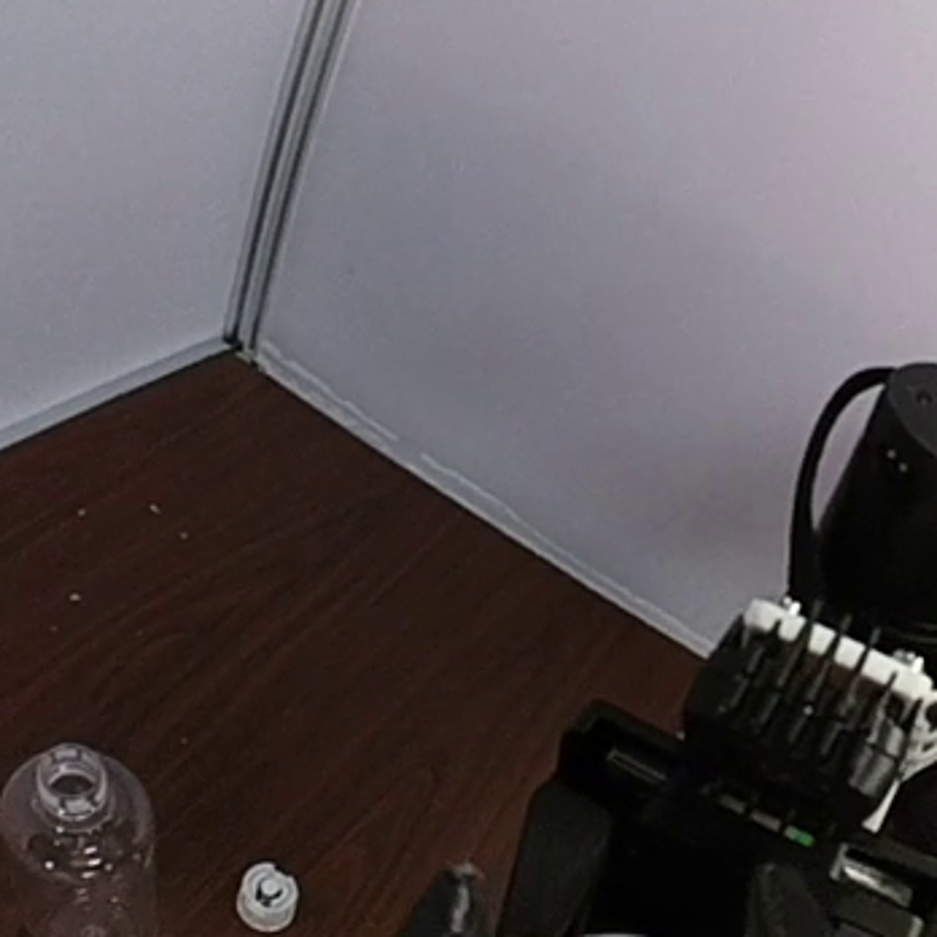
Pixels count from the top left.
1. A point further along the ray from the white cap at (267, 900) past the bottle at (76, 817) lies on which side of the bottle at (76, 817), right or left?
left
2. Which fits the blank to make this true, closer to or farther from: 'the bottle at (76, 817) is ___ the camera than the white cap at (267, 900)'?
closer to
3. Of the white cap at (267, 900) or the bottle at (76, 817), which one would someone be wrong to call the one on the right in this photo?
the bottle
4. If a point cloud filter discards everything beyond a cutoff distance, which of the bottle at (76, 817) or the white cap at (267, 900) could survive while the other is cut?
the bottle
